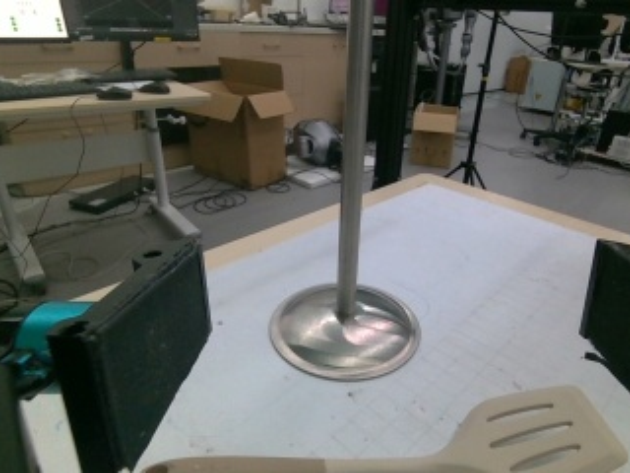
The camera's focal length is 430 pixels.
I want to know how far the spot at pixel [203, 24] is from the spot at pixel [554, 263].
(a) 1.7 ft
(b) 3.7 ft
(c) 0.8 ft
(d) 8.1 ft
d
Is the spot at pixel [522, 135] further away from the camera than the spot at pixel [451, 129]?
(a) Yes
(b) No
a
Between the spot at pixel [426, 121] and the spot at pixel [345, 288], what's closest to the camera?
(a) the spot at pixel [426, 121]
(b) the spot at pixel [345, 288]
b
what is distance between the spot at pixel [522, 135] and the spot at pixel [581, 274]
(a) 18.9 ft
(b) 8.5 ft
(c) 12.7 ft
(d) 28.1 ft
c
Where along the depth axis is the spot at pixel [581, 274], counting from the camera?
(a) 1.7 ft
(b) 0.4 ft
(c) 0.9 ft
a
Figure out the depth difference between the spot at pixel [203, 24] and the closer spot at pixel [554, 263]
(a) 6.3 ft
(b) 0.9 ft
(c) 3.3 ft
(d) 1.7 ft
a
